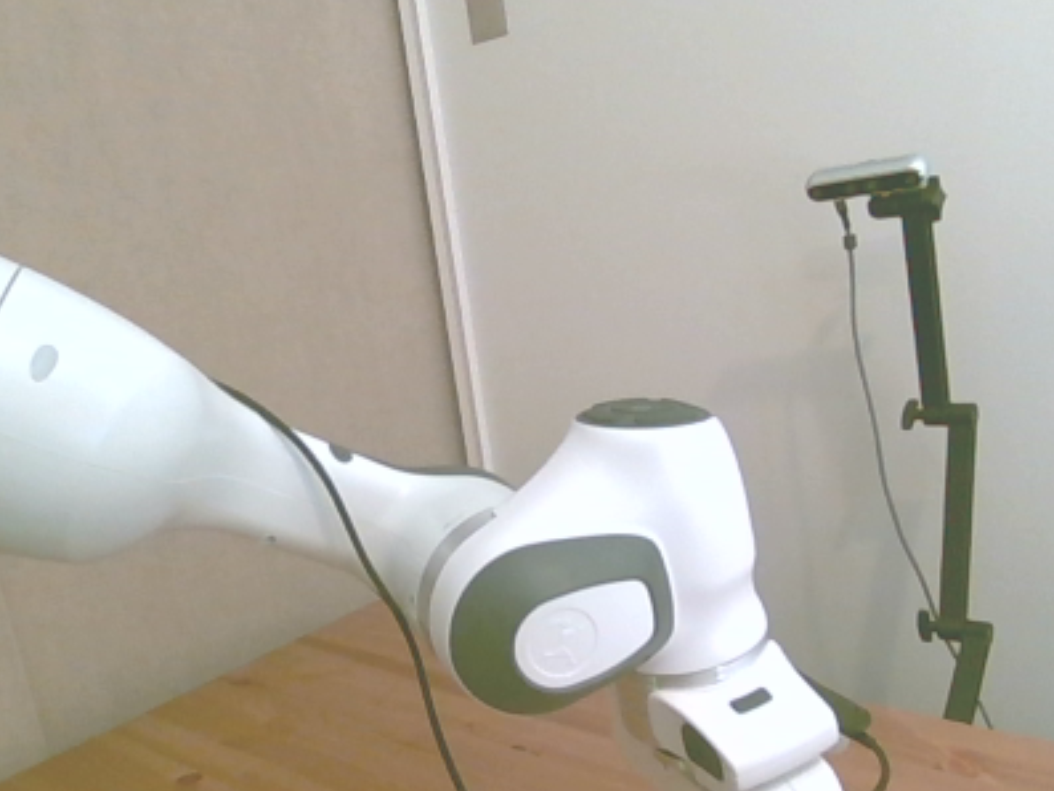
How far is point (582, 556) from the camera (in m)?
0.472
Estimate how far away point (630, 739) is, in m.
0.648
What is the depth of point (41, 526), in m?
0.383
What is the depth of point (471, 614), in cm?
46.7
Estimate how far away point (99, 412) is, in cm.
37.8
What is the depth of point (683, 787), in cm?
59.2
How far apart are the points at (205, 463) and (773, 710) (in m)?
0.292
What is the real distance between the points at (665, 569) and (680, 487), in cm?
4.0
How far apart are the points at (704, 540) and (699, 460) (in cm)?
3.9
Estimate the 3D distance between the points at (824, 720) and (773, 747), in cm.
3.1
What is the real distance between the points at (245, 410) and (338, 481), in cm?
6.4
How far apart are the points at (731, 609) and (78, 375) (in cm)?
31.6
